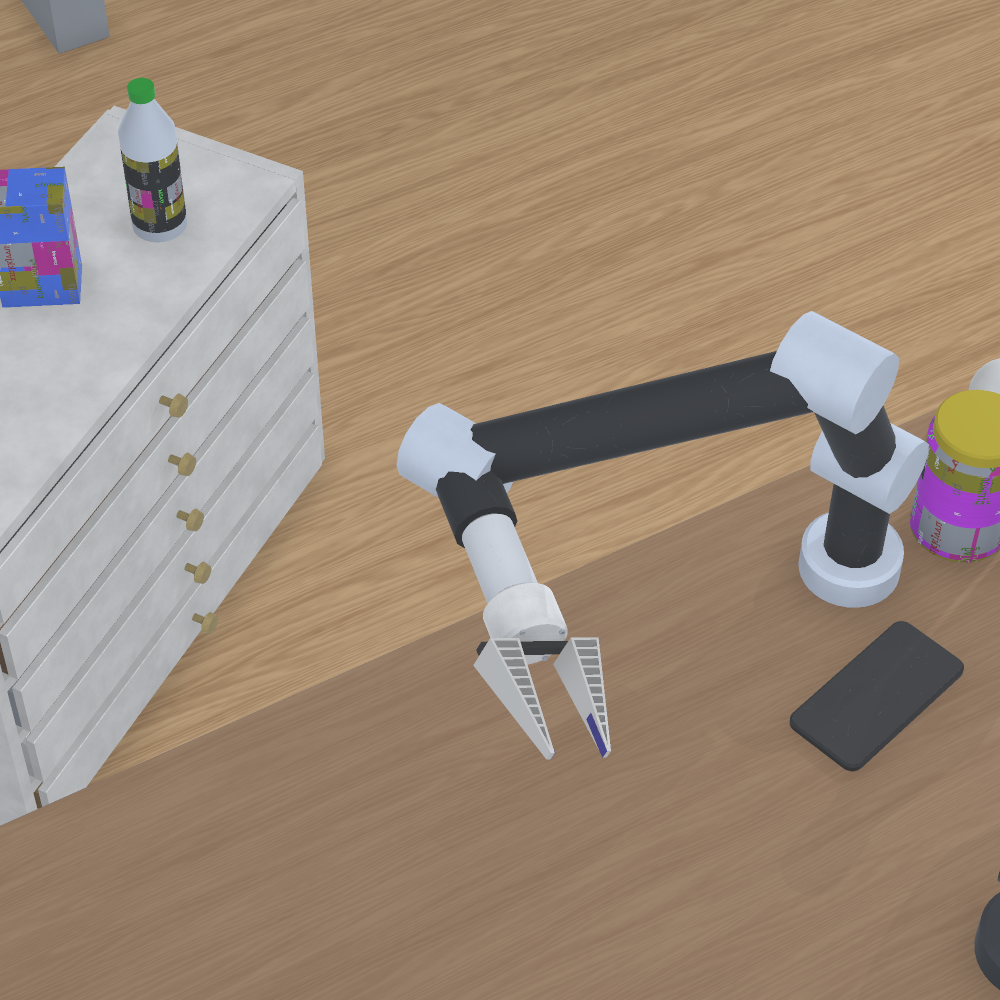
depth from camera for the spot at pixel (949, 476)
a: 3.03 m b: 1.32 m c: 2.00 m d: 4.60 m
c
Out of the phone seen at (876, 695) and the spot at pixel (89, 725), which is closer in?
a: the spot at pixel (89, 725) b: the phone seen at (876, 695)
b
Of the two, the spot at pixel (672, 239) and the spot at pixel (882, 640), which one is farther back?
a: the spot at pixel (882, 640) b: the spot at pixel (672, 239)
b
